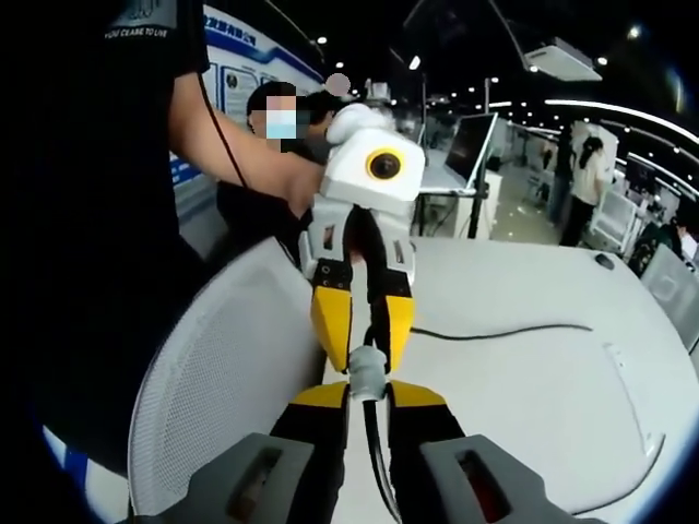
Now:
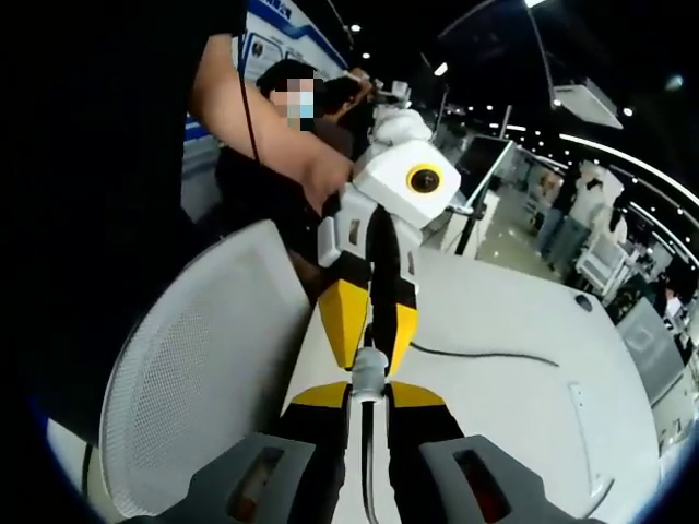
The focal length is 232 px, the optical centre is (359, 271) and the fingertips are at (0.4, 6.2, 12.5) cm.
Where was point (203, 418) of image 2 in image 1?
[235, 434]
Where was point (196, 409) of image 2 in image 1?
[226, 427]
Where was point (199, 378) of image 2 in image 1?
[226, 396]
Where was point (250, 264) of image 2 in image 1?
[262, 282]
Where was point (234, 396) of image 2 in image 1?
[265, 410]
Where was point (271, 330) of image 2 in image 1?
[295, 341]
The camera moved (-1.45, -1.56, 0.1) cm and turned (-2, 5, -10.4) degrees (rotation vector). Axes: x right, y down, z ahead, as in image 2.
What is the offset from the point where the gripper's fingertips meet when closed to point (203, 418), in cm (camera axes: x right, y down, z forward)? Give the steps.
Same point in image 1: (235, 434)
Lens distortion: too large to triangulate
Estimated depth ≈ 18.2 cm
Right of the camera ≈ -18.2 cm
Down from the camera ≈ 17.1 cm
From the fingertips = (right, down, depth) - fingertips = (-18.2, 17.1, 18.2) - (0.4, 6.2, 12.5) = (-18.6, 10.9, 5.7) cm
Between the fingers? no
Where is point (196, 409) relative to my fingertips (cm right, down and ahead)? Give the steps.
Same point in image 1: (226, 427)
Lens distortion: too large to triangulate
Estimated depth ≈ 17.9 cm
Right of the camera ≈ -18.8 cm
Down from the camera ≈ 15.9 cm
From the fingertips = (right, down, depth) - fingertips = (-18.8, 15.9, 17.9) - (0.4, 6.2, 12.5) = (-19.2, 9.7, 5.4) cm
Between the fingers? no
